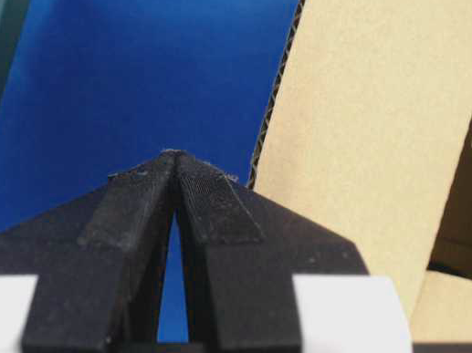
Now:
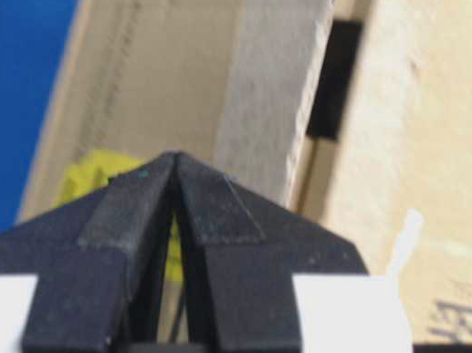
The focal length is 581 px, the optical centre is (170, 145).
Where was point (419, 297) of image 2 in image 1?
out of view
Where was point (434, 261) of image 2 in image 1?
out of view
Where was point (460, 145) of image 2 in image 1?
out of view
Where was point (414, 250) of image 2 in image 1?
out of view
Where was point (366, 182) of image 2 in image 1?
out of view
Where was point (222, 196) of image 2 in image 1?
on the gripper
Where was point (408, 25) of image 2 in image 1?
out of view
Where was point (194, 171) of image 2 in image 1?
on the gripper
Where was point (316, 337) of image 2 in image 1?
on the gripper
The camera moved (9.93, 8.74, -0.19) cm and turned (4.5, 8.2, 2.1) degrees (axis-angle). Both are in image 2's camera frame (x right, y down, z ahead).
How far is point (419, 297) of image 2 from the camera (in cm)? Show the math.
Same point in image 1: out of view, so can't triangulate
Estimated depth: about 24.2 cm
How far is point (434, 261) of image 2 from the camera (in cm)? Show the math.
Same point in image 1: out of view, so can't triangulate
Estimated depth: about 24.3 cm
